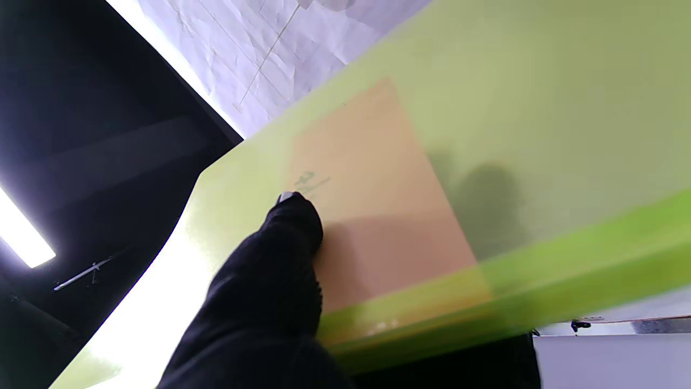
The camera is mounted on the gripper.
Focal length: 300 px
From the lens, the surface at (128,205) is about 212 cm away.
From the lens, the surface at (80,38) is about 242 cm away.
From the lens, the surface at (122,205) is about 209 cm away.
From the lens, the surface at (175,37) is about 75 cm away.
